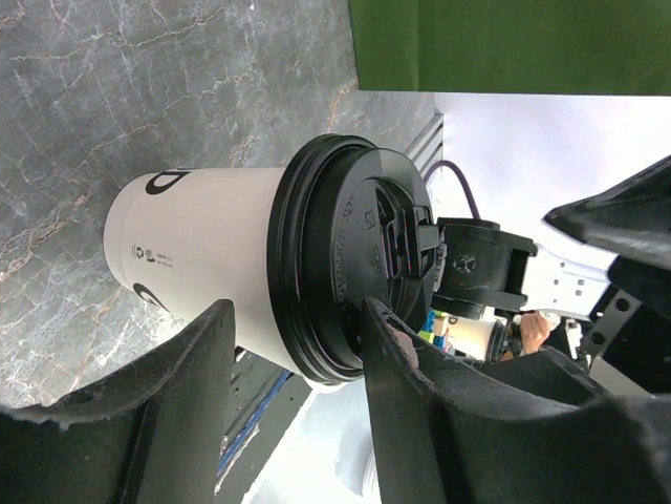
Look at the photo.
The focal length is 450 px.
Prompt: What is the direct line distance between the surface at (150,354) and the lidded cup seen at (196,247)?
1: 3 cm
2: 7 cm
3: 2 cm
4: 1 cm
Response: 2

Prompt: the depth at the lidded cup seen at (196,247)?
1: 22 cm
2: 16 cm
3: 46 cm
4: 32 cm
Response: 2

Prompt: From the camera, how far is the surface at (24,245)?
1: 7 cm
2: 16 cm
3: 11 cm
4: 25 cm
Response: 2

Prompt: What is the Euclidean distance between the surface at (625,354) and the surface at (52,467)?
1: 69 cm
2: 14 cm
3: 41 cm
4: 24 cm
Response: 4

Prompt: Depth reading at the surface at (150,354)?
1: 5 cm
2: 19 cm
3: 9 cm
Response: 3

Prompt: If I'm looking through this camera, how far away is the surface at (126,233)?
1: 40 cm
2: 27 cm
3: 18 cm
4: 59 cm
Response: 3

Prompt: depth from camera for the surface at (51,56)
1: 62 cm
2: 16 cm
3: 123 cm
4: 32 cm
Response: 2

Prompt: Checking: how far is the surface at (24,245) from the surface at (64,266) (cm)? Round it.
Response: 2 cm.

